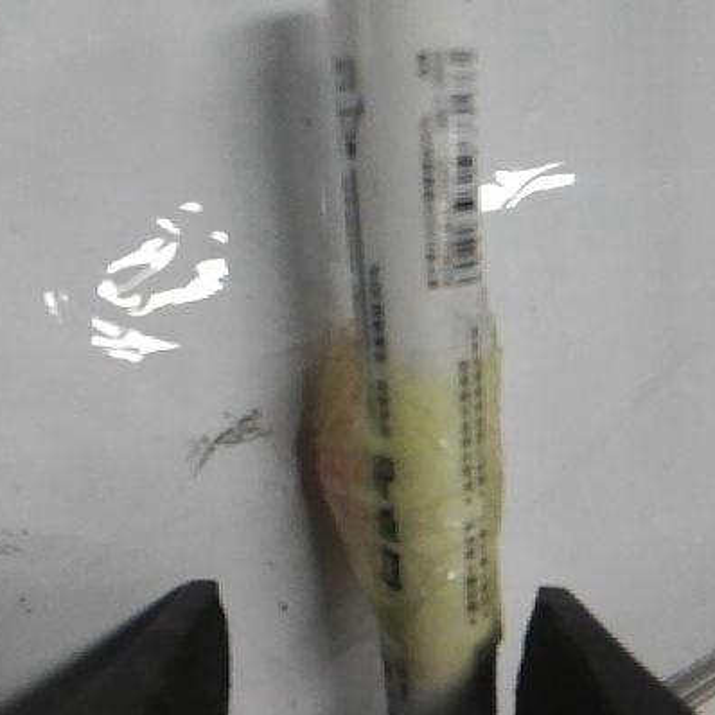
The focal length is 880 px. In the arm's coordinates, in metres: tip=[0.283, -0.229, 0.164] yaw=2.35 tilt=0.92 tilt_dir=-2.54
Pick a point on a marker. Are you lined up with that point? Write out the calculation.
Marker: at (421, 414)
Where the gripper would land if lowered vertically: (373, 647)
Gap right in the picture ≈ -0.003 m
Gap up in the picture ≈ 0.020 m
Picture right, in the arm's axes = (cos(yaw), sin(yaw)) = (cos(2.35), sin(2.35)) = (-0.703, 0.711)
Picture up, in the arm's axes = (-sin(yaw), cos(yaw)) = (-0.711, -0.703)
Move = gap right × picture right + gap up × picture up = -0.003 × (-0.703, 0.711) + 0.020 × (-0.711, -0.703) = (-0.012, -0.016) m
New position = tip + move = (0.283, -0.229) + (-0.012, -0.016) = (0.271, -0.245) m
Distance to move = √((-0.012)² + (-0.016)²) = 0.02000 m
Lined up (within 0.02 m)? 0.02000 ≥ 0.02, so no
